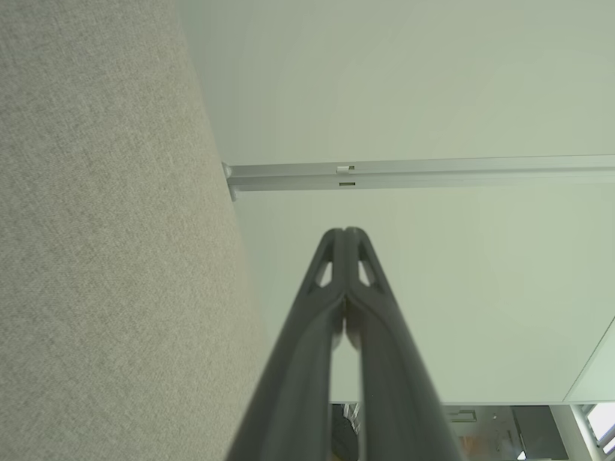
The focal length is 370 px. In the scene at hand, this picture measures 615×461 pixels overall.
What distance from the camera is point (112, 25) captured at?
0.215 m

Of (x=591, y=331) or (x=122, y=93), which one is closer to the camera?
(x=122, y=93)

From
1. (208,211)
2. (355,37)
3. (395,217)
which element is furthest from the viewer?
(395,217)

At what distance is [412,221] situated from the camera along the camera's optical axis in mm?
804

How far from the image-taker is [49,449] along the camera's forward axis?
16.6 centimetres

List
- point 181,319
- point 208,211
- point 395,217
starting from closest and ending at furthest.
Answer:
point 181,319, point 208,211, point 395,217

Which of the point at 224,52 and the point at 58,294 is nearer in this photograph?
the point at 58,294

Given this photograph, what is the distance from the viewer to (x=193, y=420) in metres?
0.302

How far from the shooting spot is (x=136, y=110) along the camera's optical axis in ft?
0.773

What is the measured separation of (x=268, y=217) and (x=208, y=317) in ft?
1.677

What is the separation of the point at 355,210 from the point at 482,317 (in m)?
0.492

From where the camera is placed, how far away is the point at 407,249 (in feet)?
2.812

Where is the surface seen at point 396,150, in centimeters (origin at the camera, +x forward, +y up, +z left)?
(68.4, 15.3, -17.1)

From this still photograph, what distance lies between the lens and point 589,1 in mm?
491

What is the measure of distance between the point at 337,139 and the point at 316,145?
0.041 m

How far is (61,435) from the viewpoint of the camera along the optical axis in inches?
6.80

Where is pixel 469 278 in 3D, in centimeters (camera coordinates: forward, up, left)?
(88.4, -12.0, -40.2)

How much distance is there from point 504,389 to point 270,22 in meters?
1.248

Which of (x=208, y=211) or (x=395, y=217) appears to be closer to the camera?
(x=208, y=211)

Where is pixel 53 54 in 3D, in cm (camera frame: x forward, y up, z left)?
(17.1, 8.2, 11.8)

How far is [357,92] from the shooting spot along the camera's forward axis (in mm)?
623

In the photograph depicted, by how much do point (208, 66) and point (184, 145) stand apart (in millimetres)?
389

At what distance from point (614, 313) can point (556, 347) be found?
0.603 ft
